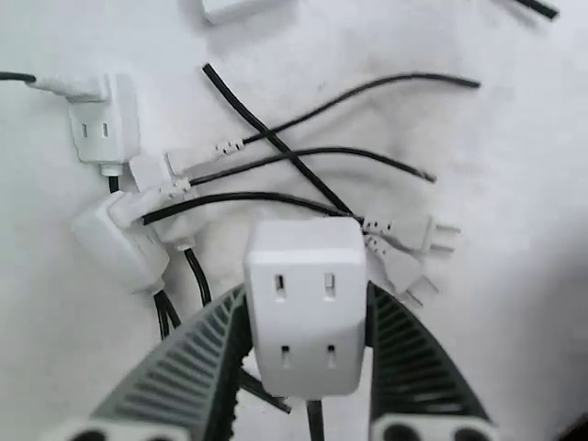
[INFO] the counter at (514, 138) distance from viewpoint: 0.21 m
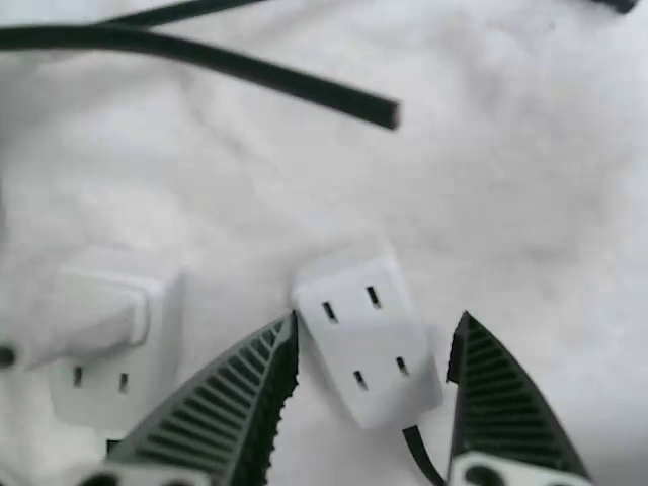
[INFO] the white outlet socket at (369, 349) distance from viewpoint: 0.12 m
